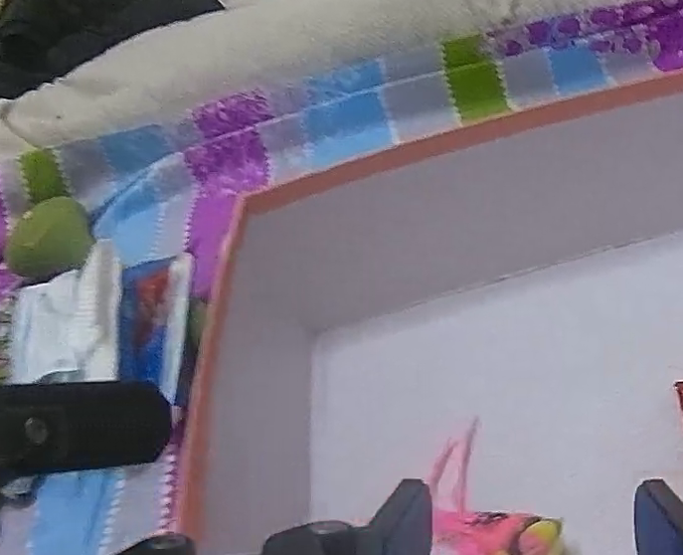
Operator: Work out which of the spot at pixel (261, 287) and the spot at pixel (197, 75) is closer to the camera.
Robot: The spot at pixel (261, 287).
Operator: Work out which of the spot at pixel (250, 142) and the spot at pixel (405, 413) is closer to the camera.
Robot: The spot at pixel (405, 413).
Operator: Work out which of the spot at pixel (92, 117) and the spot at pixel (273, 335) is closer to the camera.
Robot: The spot at pixel (273, 335).
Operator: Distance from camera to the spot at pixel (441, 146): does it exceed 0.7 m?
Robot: No.
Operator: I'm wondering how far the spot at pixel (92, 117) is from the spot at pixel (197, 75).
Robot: 0.134 m.
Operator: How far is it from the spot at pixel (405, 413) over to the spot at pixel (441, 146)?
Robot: 0.160 m.
